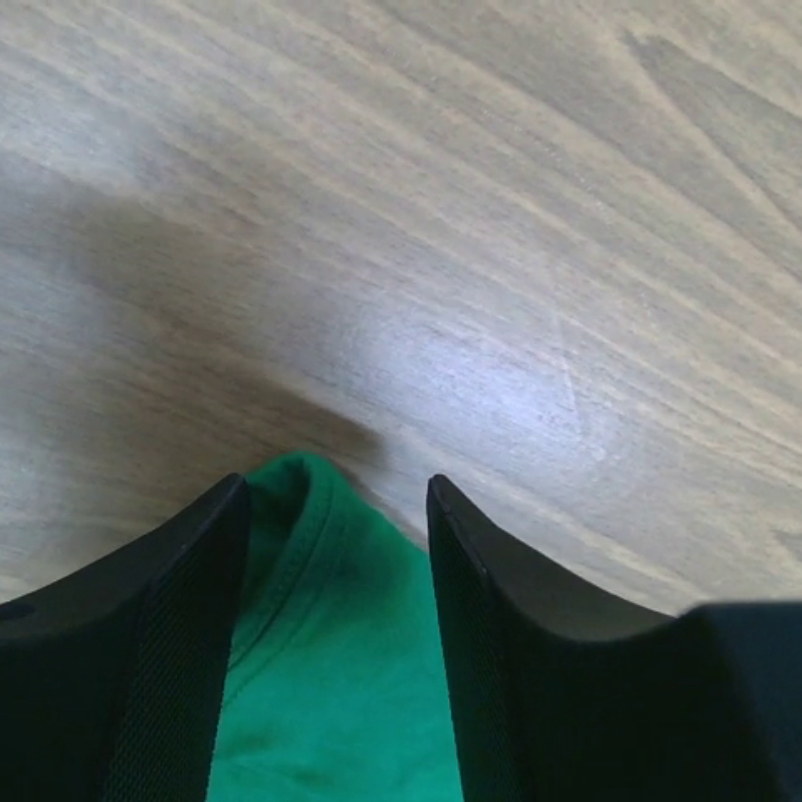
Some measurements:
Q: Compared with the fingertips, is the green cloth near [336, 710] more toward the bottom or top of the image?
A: Bottom
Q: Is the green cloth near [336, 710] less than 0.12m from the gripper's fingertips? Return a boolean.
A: True
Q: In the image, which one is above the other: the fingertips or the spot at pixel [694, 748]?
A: The fingertips
